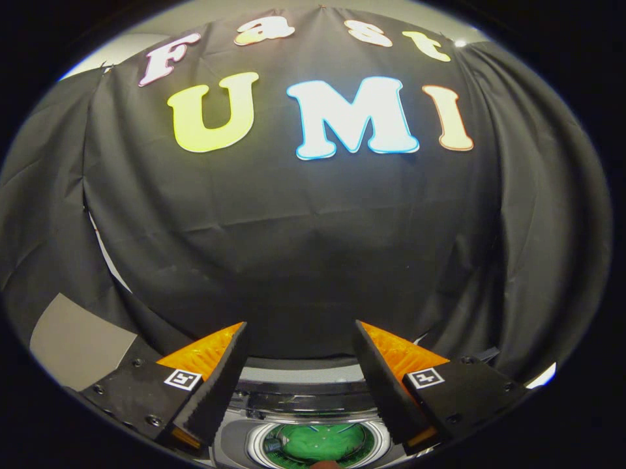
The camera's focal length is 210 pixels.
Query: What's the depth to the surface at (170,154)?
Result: 0.546 metres
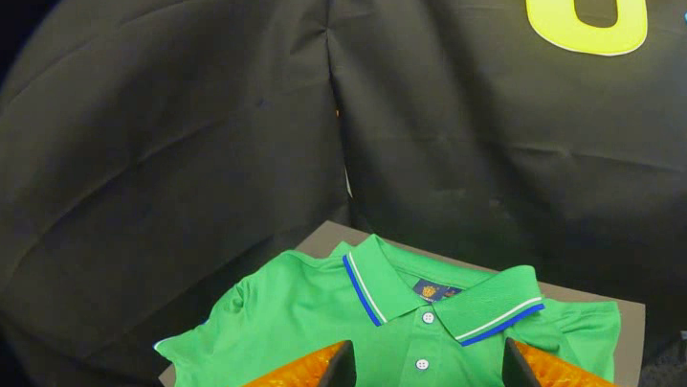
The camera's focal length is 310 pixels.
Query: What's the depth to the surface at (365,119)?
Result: 0.778 metres
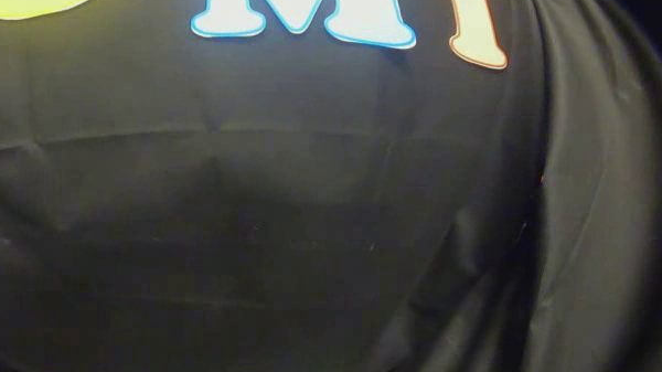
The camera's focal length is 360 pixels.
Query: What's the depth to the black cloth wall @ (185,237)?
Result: 0.594 metres
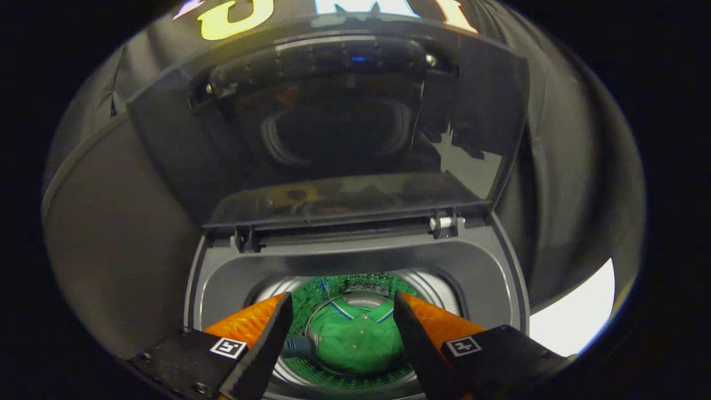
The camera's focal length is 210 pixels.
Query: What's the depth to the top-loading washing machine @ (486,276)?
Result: 0.183 metres
